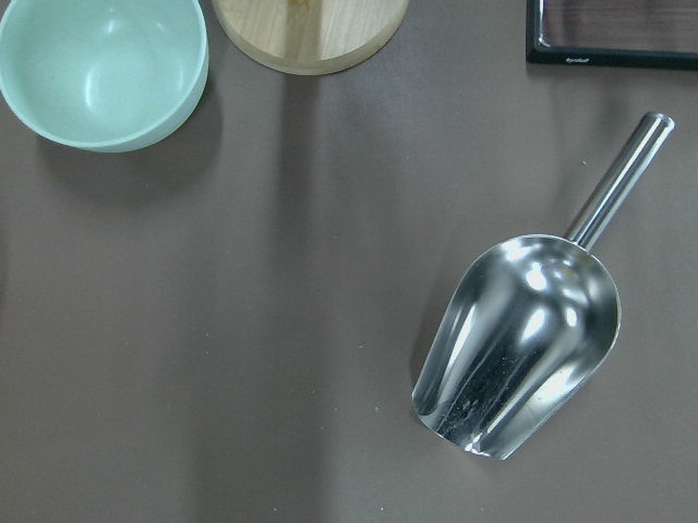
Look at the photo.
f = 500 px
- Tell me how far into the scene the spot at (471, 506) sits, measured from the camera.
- 12.9 inches
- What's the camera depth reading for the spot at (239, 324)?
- 13.6 inches
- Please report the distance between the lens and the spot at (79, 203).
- 14.2 inches
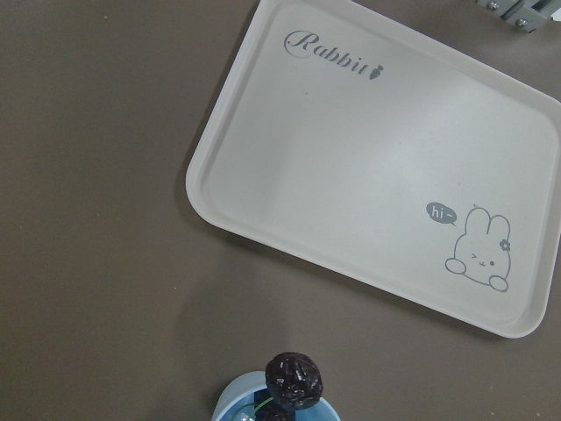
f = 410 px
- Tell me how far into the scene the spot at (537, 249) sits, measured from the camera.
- 13.9 inches
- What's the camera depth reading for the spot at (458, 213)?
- 13.6 inches
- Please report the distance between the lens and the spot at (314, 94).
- 13.3 inches
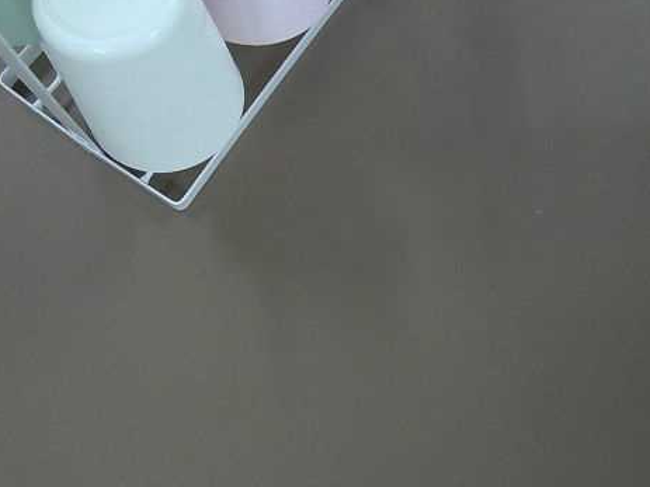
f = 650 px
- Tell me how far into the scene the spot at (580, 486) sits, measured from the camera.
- 14.4 inches
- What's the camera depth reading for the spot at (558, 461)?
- 14.5 inches
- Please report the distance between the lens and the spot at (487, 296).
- 15.1 inches
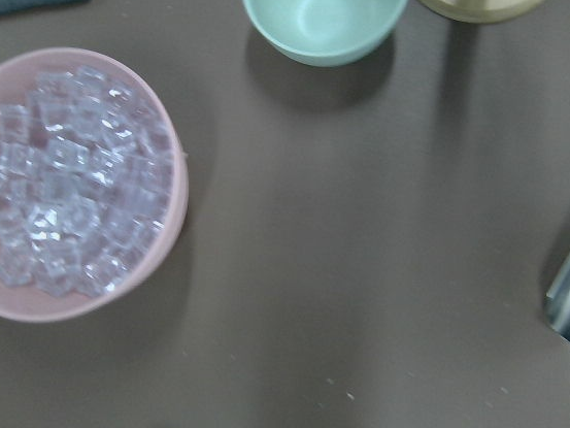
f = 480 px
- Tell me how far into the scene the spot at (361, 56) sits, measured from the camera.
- 15.2 inches
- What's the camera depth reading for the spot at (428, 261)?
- 14.7 inches
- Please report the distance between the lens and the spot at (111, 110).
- 14.8 inches
